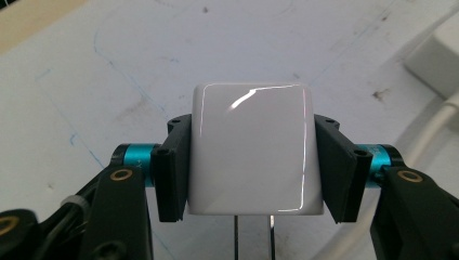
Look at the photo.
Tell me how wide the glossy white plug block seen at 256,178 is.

1.9 inches wide.

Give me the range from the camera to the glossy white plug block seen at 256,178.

3.5 inches from the camera.

